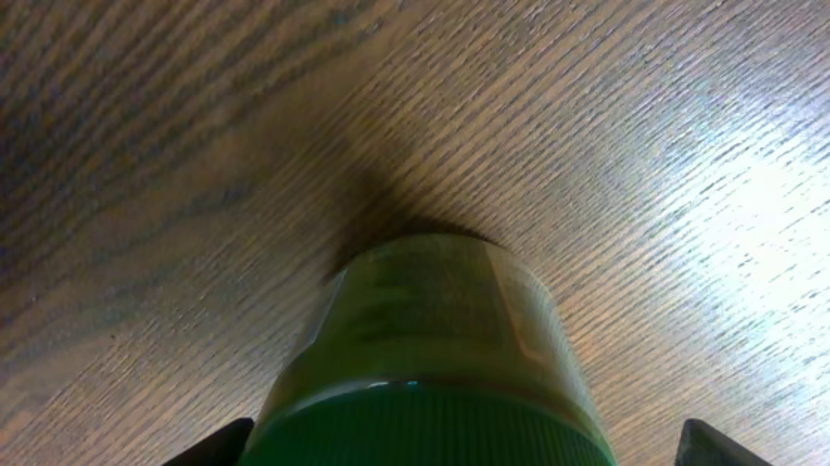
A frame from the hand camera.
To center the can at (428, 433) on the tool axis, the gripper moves 0.5 centimeters to the left and 2.6 centimeters up.
